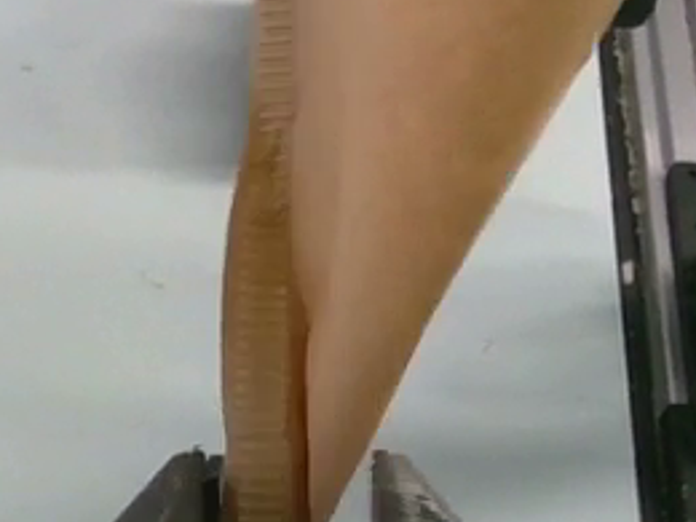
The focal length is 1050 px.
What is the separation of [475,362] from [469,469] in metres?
0.066

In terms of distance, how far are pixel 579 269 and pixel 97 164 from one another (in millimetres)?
301

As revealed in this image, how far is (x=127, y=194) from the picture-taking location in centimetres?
63.8

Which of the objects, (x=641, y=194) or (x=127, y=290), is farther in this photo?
(x=641, y=194)

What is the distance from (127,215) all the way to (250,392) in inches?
19.88

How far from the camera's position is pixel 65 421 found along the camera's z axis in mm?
550

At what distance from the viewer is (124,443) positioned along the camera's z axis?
547 mm

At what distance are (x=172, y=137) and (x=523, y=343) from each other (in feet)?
0.830

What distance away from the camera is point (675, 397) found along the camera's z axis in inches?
23.36

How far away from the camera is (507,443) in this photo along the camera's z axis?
1.870ft

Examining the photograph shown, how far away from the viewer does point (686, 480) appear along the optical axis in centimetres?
56.0

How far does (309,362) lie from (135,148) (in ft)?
1.773

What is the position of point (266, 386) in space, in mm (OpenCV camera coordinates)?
(-11, 17, 139)

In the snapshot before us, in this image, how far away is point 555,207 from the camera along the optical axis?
664 mm

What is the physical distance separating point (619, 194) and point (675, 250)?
5.8 centimetres

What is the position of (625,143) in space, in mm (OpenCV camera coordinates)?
(180, -76, 700)

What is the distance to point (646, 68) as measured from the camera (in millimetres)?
732

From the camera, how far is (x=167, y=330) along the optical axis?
0.588m

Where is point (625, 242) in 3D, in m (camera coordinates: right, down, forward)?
(0.169, -0.010, 0.654)
